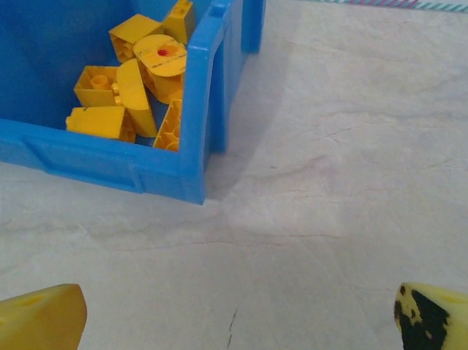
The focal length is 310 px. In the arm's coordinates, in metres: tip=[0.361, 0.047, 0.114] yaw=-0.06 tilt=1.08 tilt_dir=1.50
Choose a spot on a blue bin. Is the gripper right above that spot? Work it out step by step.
Blue bin: at (42, 34)
Going straight down, the gripper lands at: (234, 349)
Error right in the image ≈ -0.137 m
Error up in the image ≈ 0.188 m
Image right, in the arm's axes = (cos(yaw), sin(yaw)) = (cos(-0.06), sin(-0.06)) = (0.998, -0.060)
Image up, in the arm's axes = (-sin(yaw), cos(yaw)) = (0.060, 0.998)
Move = error right · image right + error up · image up = -0.137 · (0.998, -0.060) + 0.188 · (0.060, 0.998) = (-0.125, 0.196) m
New position = tip + move = (0.361, 0.047) + (-0.125, 0.196) = (0.236, 0.243) m
Distance to move = √((-0.125)² + 0.196²) = 0.232 m
Lined up (within 0.02 m)? 0.232 ≥ 0.02, so no
